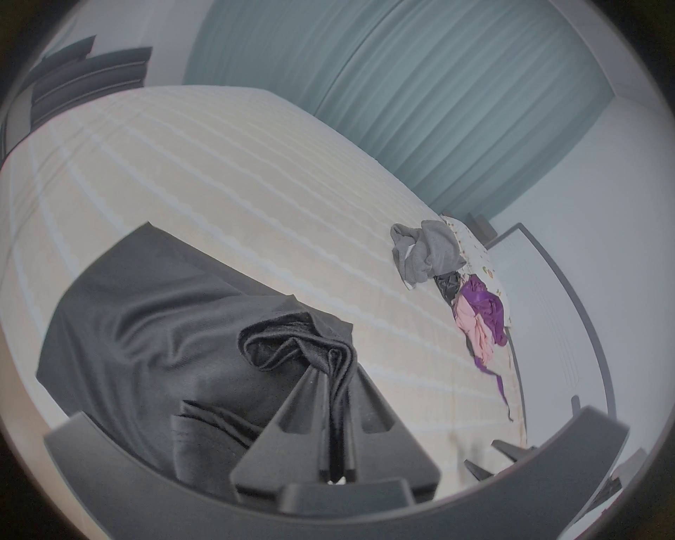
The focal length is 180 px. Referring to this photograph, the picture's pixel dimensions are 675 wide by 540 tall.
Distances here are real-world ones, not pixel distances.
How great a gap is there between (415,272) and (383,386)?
0.24 m

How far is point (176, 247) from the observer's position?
0.16 m

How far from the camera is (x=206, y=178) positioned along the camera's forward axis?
0.24 m

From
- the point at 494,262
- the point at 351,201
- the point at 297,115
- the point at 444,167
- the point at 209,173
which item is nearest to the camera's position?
the point at 209,173

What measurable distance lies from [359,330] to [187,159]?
1.356 feet

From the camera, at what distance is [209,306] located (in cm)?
14.7

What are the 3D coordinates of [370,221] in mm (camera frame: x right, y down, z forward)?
(87, -128, 461)

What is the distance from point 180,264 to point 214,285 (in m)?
0.05

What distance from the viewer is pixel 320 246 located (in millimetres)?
305

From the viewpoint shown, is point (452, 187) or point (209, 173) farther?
point (452, 187)

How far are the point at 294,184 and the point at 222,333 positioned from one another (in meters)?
0.33

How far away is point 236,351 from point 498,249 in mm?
1584

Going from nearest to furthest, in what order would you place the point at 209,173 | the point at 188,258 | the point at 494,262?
the point at 188,258 < the point at 209,173 < the point at 494,262

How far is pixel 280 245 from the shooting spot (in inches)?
10.17

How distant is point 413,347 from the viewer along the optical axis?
0.986ft

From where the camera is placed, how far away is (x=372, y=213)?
495mm

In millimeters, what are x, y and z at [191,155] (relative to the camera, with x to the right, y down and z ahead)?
(-267, -213, 245)

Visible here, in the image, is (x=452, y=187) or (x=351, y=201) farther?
(x=452, y=187)

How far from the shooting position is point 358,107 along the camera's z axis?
3.435 ft

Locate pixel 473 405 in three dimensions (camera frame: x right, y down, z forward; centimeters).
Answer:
(33.1, 32.5, 31.0)

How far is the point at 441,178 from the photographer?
1260mm

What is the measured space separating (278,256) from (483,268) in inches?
35.16

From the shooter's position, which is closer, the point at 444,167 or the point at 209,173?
the point at 209,173
